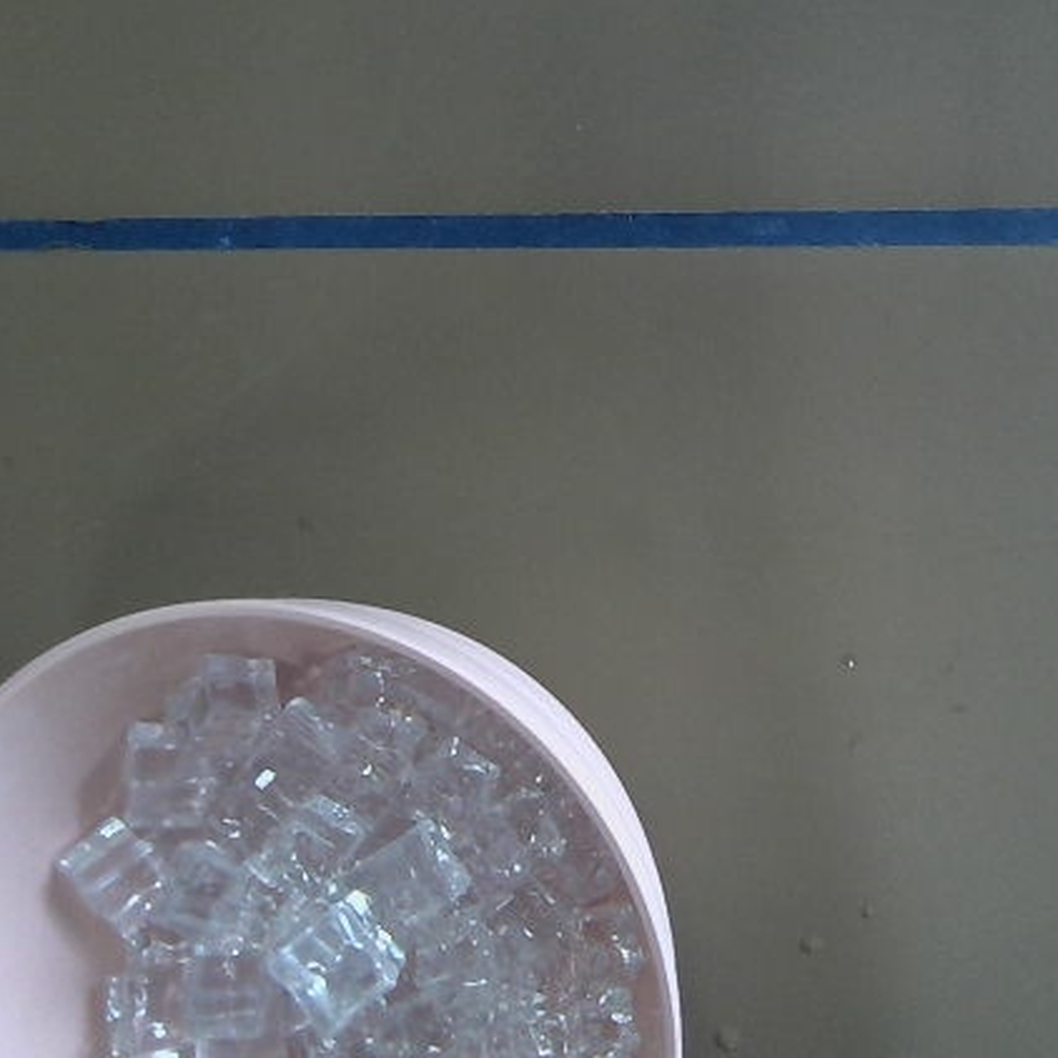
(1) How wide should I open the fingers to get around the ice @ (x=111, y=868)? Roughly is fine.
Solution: 28 millimeters
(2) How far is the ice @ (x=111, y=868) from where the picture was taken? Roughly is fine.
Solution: 333 millimeters
